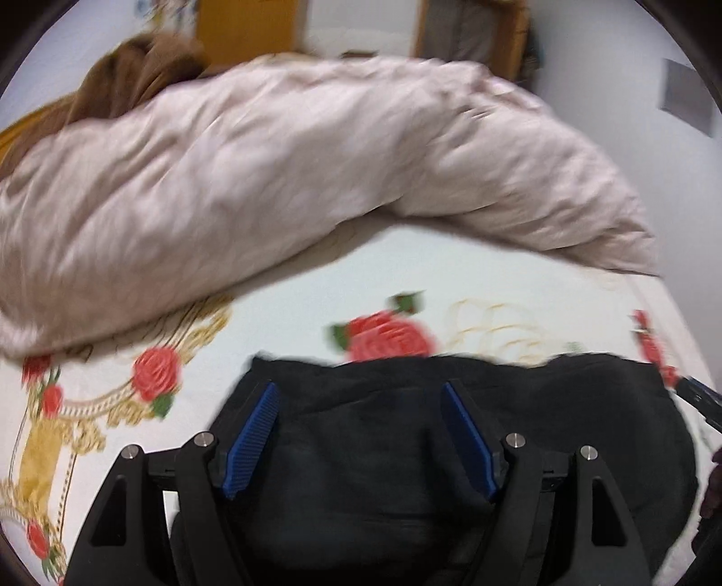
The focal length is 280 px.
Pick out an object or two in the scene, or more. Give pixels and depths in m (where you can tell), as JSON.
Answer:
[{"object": "heaped pink duvet", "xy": [270, 180], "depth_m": 0.233}, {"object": "bundled black jacket", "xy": [405, 450]}]

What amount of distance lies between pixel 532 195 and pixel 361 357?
364 mm

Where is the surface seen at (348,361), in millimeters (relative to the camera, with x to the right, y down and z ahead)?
(-8, 47, 249)

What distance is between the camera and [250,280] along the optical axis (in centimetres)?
30.7

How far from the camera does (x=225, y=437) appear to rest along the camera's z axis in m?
0.073

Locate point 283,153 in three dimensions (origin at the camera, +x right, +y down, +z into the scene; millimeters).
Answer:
(-70, -149, 227)

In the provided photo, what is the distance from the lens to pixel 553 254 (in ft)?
1.394

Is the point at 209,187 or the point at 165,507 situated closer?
the point at 165,507

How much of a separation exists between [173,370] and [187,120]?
25.2cm

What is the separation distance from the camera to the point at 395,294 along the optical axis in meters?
0.312

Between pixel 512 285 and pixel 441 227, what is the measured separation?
0.158m

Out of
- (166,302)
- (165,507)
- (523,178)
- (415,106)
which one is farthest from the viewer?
(523,178)

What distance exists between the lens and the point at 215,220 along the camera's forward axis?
21.7 cm

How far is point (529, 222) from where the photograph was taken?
38.1 cm

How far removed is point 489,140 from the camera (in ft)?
1.054

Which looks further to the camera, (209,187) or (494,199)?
(494,199)

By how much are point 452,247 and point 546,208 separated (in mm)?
190

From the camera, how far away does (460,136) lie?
0.330 meters
